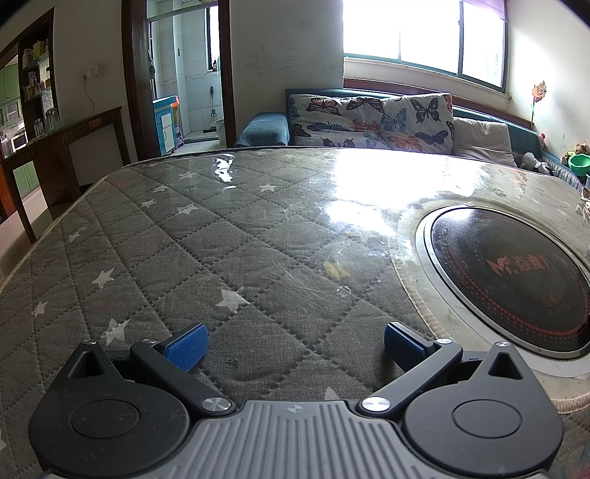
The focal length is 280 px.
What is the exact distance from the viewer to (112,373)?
0.212 ft

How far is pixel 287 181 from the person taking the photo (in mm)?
369

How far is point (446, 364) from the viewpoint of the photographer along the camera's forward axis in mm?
76

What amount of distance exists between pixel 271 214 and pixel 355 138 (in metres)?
1.518

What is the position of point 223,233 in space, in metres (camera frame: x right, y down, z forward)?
(-0.074, -0.030, 0.268)

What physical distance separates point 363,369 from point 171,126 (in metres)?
3.647

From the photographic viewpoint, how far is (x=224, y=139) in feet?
8.643

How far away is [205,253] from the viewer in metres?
0.243

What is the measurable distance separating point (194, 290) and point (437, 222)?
266 millimetres

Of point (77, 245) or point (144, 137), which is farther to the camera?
point (144, 137)

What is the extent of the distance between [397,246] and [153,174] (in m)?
0.411

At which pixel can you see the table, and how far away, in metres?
(229,265), 0.229 metres

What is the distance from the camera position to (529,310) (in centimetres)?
18.1

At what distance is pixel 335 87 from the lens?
67.78 inches

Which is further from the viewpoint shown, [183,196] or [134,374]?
[183,196]

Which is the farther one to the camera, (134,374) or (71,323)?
(71,323)

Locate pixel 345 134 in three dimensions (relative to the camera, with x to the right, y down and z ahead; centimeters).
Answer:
(29.9, -80.7, 158.5)

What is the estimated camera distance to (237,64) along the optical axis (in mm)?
1615
